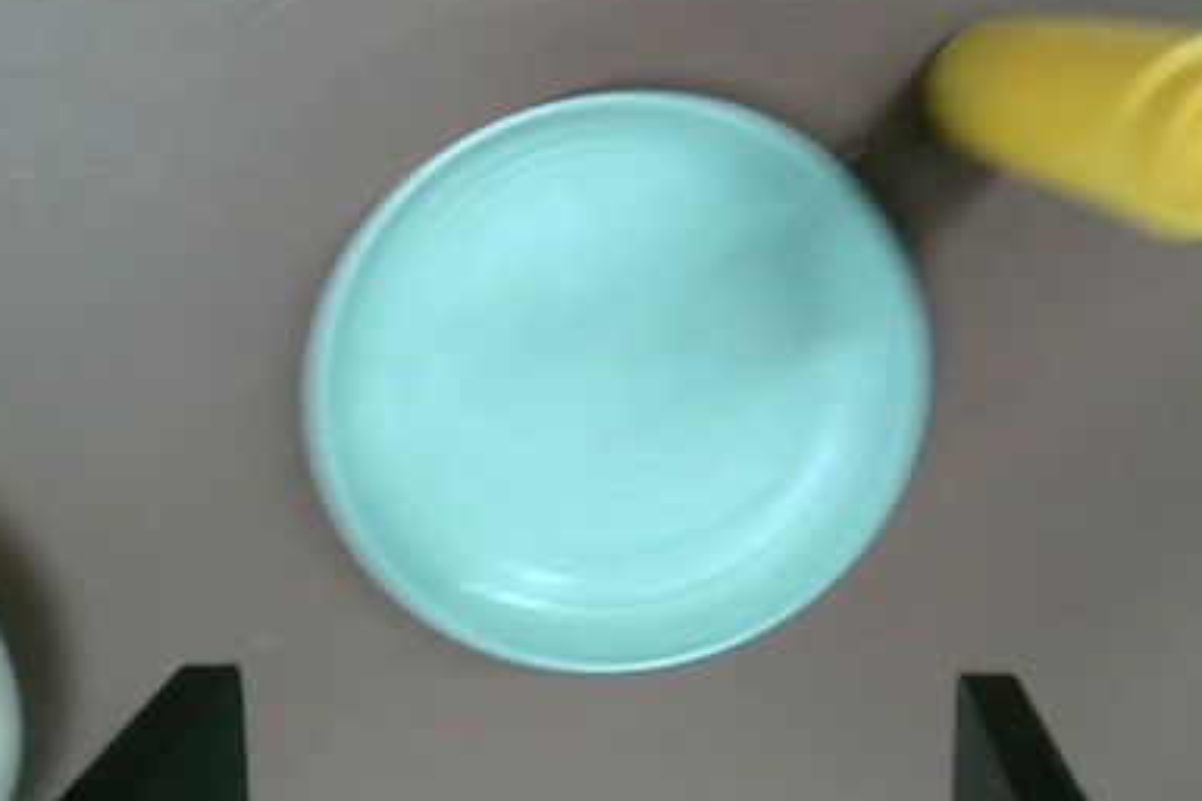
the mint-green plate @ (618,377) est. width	202 millimeters
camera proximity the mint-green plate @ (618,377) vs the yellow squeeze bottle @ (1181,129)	The yellow squeeze bottle
